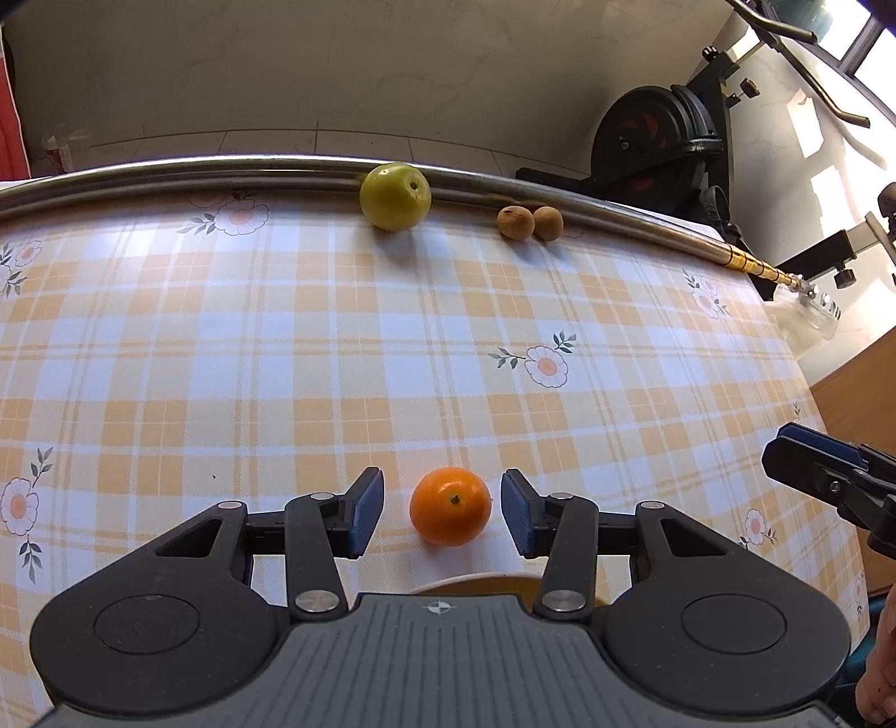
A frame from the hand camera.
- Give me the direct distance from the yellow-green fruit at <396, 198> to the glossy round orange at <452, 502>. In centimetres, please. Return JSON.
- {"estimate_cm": 18.7}
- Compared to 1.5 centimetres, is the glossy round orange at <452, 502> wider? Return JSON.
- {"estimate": true}
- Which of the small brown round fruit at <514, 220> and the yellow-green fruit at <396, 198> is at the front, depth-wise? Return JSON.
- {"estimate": "yellow-green fruit"}
